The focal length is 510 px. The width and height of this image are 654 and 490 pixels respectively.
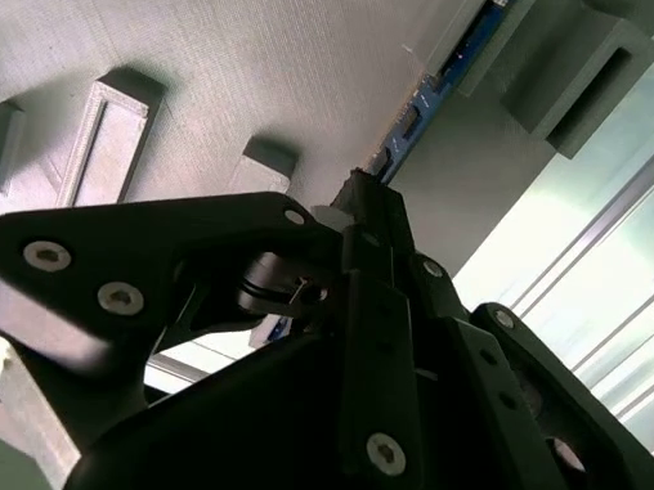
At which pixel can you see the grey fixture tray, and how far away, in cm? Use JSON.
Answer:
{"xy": [246, 28], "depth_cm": 14.9}

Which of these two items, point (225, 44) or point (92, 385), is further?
point (225, 44)

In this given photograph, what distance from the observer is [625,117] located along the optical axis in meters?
0.16

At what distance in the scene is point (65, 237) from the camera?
8.2 cm

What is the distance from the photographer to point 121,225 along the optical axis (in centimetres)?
9.0

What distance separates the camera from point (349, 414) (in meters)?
0.07

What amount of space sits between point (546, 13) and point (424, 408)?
120 millimetres

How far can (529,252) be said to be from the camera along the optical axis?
19.2 centimetres

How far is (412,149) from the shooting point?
167mm

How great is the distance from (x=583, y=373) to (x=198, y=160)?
18.6 centimetres

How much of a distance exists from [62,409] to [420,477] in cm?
4.8

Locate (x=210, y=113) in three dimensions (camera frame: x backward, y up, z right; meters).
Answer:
(-0.163, 0.042, -0.037)

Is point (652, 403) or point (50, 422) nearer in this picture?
point (50, 422)

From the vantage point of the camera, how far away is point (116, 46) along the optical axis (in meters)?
0.15

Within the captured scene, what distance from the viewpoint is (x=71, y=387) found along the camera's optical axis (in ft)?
0.23

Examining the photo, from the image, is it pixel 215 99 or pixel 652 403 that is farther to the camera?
pixel 652 403

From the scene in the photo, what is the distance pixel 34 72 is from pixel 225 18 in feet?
0.21

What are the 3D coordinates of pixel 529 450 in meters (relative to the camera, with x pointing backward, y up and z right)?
(-0.076, -0.031, 0.030)
